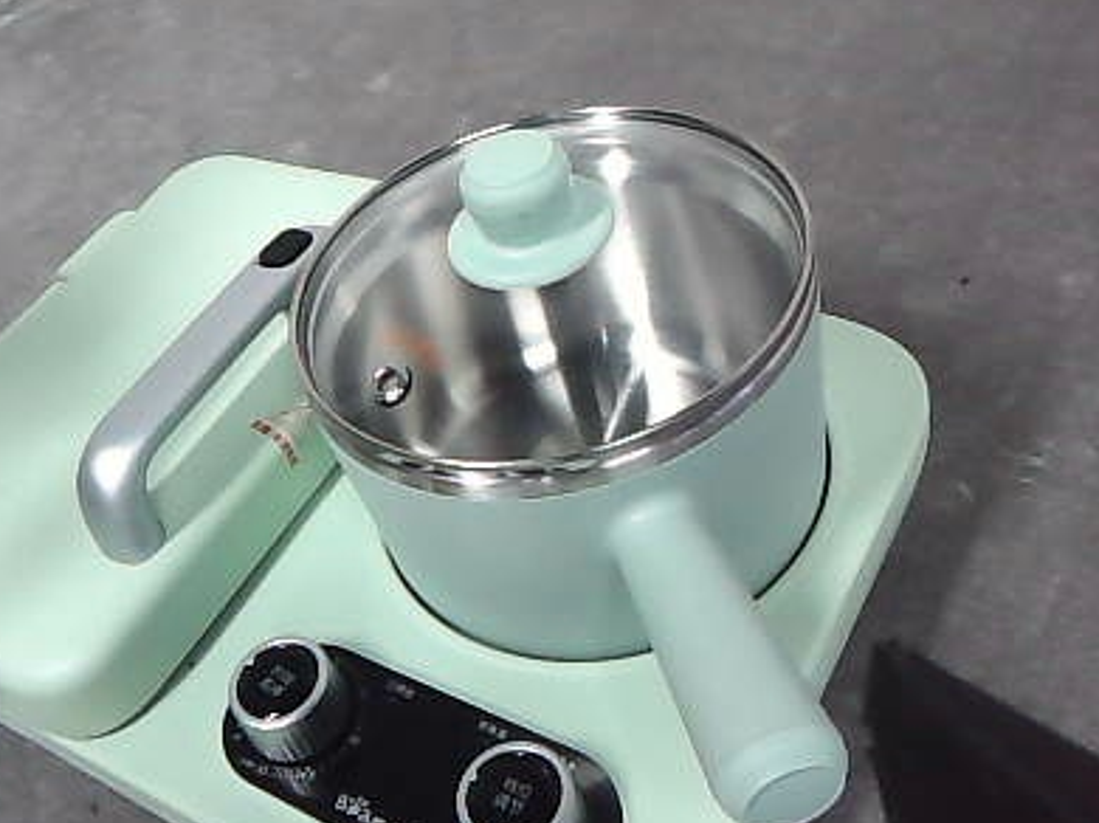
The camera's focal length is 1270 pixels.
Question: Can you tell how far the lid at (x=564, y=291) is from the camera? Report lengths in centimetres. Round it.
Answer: Estimated at 37 centimetres.

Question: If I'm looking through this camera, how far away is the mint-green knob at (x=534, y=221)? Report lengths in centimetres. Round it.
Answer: Somewhere near 35 centimetres.

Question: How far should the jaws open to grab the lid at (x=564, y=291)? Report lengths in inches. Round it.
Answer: Maybe 4 inches.

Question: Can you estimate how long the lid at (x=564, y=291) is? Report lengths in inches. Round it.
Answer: It measures roughly 6 inches.

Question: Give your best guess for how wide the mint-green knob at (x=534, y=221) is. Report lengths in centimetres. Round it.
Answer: About 4 centimetres across.

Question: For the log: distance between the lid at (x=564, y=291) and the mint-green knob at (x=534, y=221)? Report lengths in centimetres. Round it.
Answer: Straight line: 3 centimetres.

